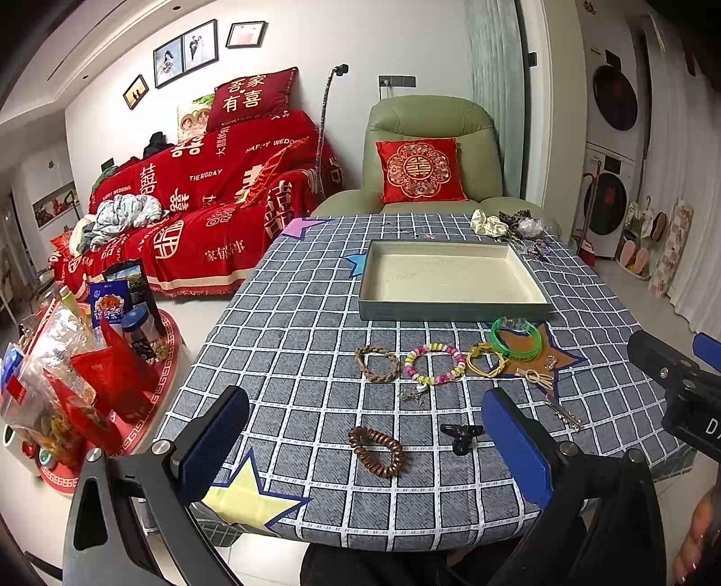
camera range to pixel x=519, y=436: 2.8 inches
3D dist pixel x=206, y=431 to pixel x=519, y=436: 3.9 inches
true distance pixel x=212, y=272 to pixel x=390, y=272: 47.1 inches
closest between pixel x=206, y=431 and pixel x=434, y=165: pixel x=206, y=431
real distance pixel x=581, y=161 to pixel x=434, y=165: 34.5 inches
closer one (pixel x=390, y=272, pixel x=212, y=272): pixel x=390, y=272
